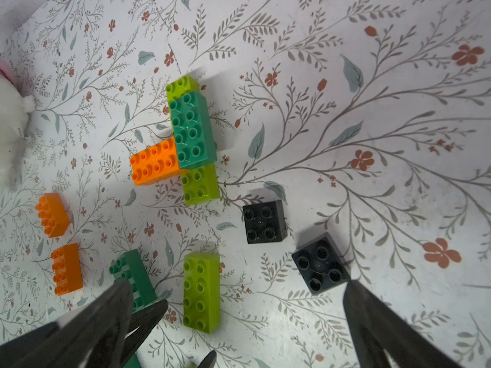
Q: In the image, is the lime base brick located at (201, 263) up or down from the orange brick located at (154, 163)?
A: Down.
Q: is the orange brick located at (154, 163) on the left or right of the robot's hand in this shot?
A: Left.
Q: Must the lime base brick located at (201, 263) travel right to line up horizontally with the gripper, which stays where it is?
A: Yes.
